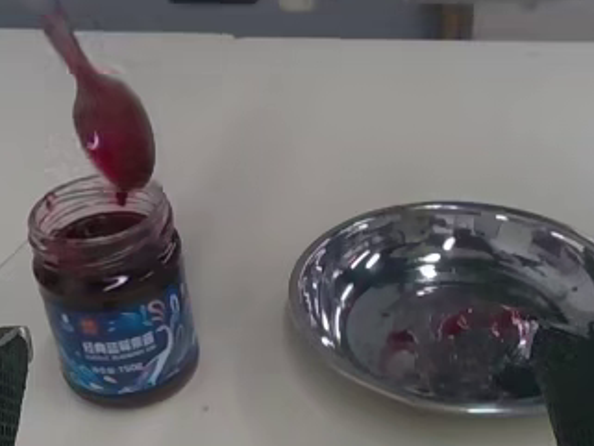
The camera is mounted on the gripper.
Question: Is the surface at (448, 345) set back farther from the camera than the spoon at (95, 102)?
Answer: yes

Question: which is deeper the surface at (247, 213) or the jam at (110, 291)
Answer: the surface at (247, 213)

Question: Quick one: the surface at (241, 239) nearer the lens than the surface at (585, 439)?
Answer: no

